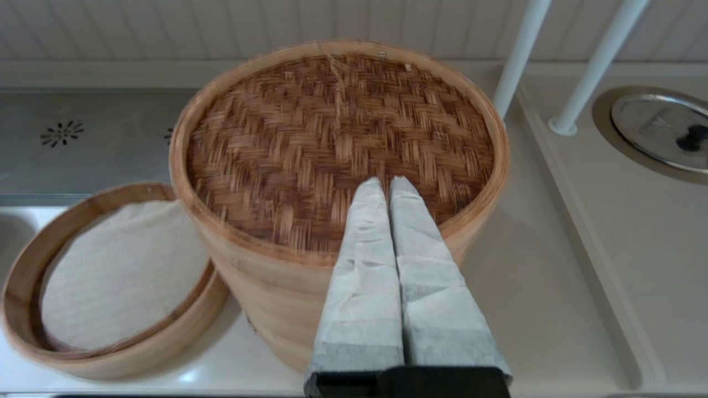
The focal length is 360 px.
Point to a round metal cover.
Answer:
(658, 130)

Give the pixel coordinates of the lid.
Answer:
(337,139)

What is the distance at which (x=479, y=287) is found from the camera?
0.55m

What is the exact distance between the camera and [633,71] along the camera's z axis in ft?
2.93

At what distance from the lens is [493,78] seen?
80.6 centimetres

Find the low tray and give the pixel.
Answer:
[105, 354]
